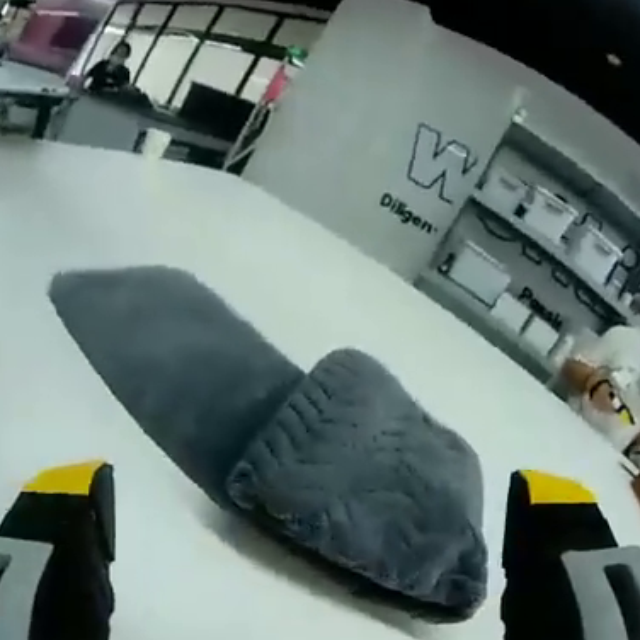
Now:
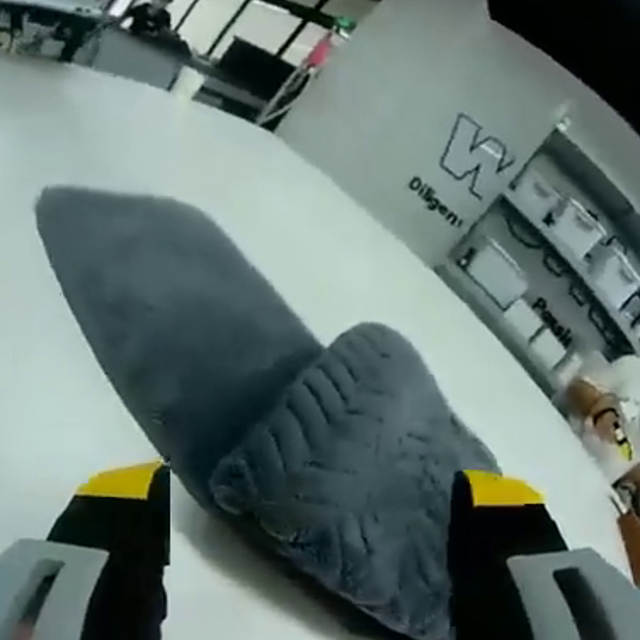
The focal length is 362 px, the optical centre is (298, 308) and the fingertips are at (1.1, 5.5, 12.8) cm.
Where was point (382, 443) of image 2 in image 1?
[357, 442]
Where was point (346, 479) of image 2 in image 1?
[329, 471]
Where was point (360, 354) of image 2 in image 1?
[335, 376]
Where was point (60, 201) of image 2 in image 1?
[71, 286]
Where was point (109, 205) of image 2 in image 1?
[109, 281]
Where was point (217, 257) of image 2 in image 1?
[204, 311]
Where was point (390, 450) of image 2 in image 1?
[367, 446]
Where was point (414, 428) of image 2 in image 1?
[388, 427]
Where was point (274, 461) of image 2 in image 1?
[271, 462]
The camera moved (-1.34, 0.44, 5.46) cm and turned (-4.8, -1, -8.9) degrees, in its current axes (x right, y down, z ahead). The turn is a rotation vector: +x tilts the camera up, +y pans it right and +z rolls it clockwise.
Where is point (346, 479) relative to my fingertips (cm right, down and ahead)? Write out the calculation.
Same point in image 1: (329, 471)
Lens distortion: significant, but it mostly cancels in the depth
Corrected for the turn = (329, 471) rotated by (4.8, 1, 8.9) degrees = (312, 439)
Disparity in y = 439 - 479 = -40 px
Pixels from centre = 439 - 308 = 131 px
Depth = (focal length * move down - pixels from centre * move ahead) / disparity = (362 * 0.44 - 131 * 5.46) / (-40) = (159.28 - 715.26) / (-40) = -555.98 / (-40) = 13.9 cm
Right of the camera ≈ 2.0 cm
Down from the camera ≈ 7.2 cm
Offset = (right, down, depth) - fingertips = (2.0, 7.2, 13.9) - (1.1, 5.5, 12.8) = (0.9, 1.7, 1.1) cm
Would closing now pinch that exact spot? maybe
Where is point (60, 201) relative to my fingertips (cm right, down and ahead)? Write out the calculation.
Same point in image 1: (71, 286)
Lens distortion: too large to triangulate
Depth ≈ 21.9 cm
Right of the camera ≈ -17.8 cm
Down from the camera ≈ -8.0 cm
Offset = (right, down, depth) - fingertips = (-17.8, -8.0, 21.9) - (1.1, 5.5, 12.8) = (-18.9, -13.5, 9.1) cm
Would closing now pinch that exact spot? no
